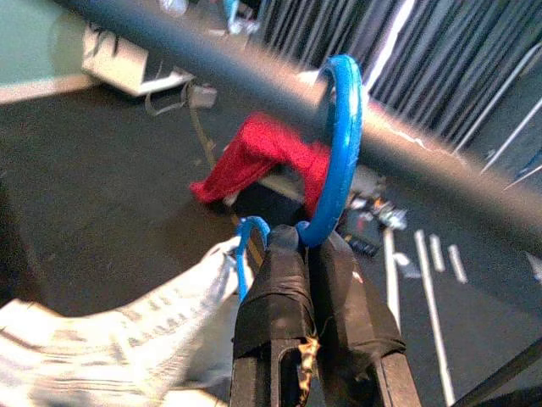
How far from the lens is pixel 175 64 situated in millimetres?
103

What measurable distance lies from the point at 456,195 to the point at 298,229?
4.7 centimetres

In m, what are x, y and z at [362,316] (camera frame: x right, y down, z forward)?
(0.018, 0.022, 0.066)

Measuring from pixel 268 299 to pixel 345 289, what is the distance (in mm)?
16

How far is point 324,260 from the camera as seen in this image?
7.8 centimetres

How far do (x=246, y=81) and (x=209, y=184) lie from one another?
4.360 feet

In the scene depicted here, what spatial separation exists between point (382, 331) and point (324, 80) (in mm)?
61

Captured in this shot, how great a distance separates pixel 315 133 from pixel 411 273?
1589 mm

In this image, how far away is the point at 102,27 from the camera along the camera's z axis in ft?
0.34

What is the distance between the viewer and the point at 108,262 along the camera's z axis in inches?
40.86

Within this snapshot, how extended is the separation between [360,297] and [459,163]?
5.5cm

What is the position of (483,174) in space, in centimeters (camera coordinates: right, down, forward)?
(6.2, -0.8, 9.9)

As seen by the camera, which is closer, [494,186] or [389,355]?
[389,355]

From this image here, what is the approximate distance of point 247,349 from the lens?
2.47 inches

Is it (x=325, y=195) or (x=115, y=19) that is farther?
(x=115, y=19)

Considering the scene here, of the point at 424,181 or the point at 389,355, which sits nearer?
the point at 389,355

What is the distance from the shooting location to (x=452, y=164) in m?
0.10

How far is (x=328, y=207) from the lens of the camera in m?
0.08

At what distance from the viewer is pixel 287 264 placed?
0.07 meters

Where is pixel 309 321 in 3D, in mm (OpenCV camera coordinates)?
(7, 23, 64)

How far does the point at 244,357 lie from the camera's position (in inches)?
2.46
